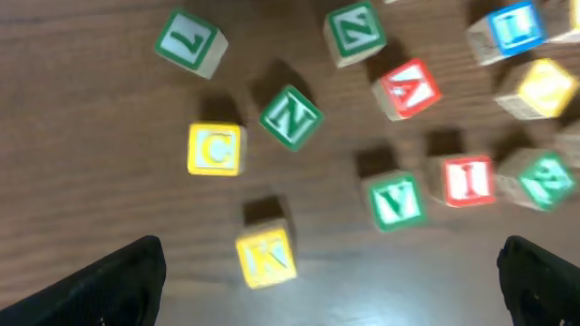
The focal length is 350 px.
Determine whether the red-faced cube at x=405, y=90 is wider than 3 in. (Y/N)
N
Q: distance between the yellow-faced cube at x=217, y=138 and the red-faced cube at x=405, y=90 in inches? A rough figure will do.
5 in
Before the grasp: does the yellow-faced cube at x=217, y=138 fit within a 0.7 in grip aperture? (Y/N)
N
